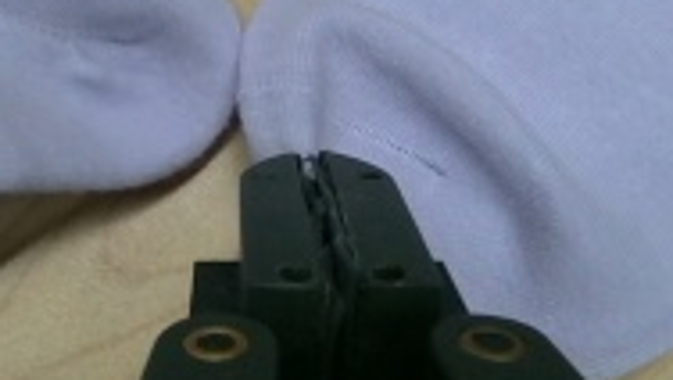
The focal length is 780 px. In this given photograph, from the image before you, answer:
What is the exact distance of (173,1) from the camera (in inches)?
4.76

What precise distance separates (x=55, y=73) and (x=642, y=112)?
0.089 metres

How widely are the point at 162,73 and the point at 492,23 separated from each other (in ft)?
0.165

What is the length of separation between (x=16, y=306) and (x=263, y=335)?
0.057 meters

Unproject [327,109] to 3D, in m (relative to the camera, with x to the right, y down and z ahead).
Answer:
(-0.002, -0.011, 0.105)

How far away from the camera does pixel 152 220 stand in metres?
0.116

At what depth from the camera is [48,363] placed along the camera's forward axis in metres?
0.107

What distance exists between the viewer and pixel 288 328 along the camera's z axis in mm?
75

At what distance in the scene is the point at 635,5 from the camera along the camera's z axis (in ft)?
0.441

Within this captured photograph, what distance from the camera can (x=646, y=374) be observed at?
118 millimetres

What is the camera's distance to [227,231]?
0.118 m

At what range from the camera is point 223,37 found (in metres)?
0.119

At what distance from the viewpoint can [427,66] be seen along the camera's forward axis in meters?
0.107

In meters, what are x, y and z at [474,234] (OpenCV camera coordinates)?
(0.018, 0.006, 0.106)

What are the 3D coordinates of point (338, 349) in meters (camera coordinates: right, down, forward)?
(0.000, 0.016, 0.078)
